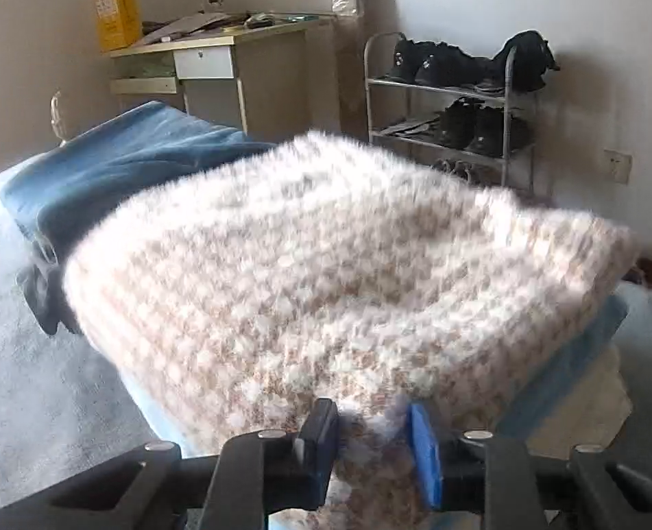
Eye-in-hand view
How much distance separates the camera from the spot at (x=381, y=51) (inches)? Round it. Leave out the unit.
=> 66
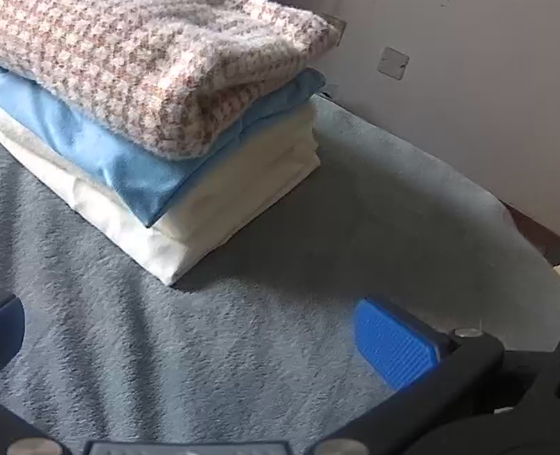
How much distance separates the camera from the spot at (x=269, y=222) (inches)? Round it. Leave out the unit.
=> 19
